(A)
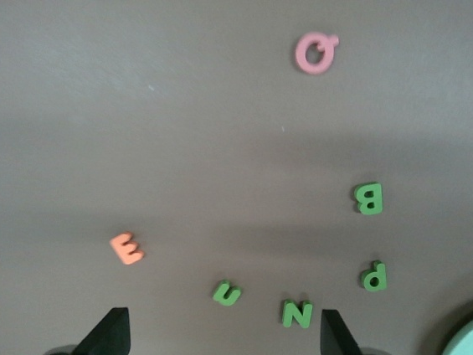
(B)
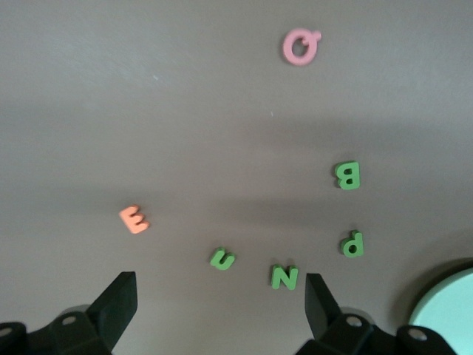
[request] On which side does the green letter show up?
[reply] right
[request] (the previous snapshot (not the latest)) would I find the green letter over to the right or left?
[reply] right
